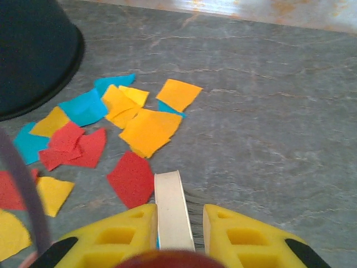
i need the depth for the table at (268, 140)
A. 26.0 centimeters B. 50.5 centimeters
A
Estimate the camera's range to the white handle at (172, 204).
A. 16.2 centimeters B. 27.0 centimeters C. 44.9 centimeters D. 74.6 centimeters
A
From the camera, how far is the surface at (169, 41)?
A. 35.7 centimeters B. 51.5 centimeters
A
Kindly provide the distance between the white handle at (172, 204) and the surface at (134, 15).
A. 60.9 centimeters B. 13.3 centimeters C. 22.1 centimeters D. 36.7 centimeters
D
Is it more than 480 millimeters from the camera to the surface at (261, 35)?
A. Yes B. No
B
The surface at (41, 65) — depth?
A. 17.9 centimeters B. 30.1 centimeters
B
